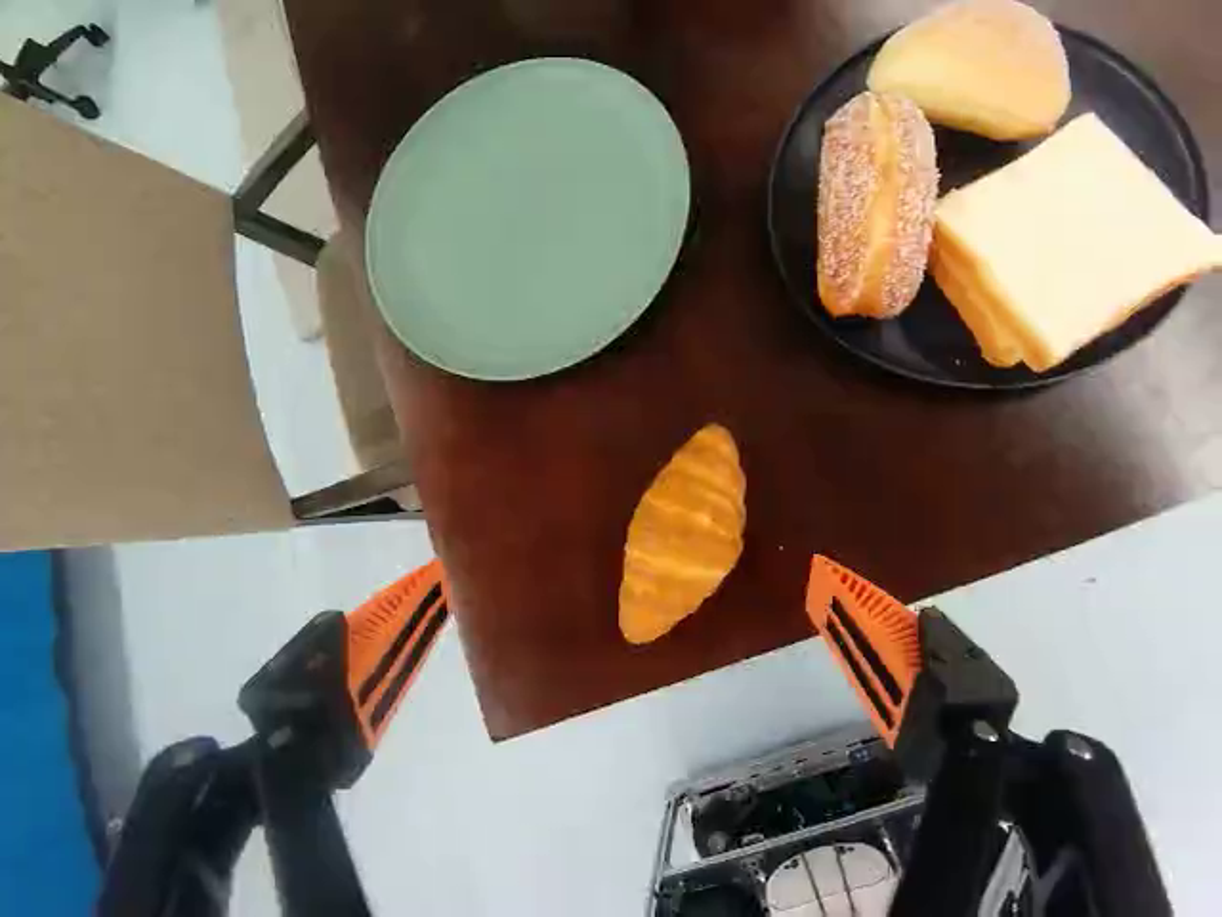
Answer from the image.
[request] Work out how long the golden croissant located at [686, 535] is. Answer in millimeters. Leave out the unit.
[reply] 143
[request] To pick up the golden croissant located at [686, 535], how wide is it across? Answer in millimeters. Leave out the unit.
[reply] 67
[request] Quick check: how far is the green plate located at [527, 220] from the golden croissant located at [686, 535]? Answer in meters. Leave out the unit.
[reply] 0.271
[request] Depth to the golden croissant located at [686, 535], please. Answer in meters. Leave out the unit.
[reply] 0.265
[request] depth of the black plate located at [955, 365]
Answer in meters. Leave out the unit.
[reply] 0.283
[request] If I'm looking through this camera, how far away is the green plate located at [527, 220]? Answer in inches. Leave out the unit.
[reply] 13.8
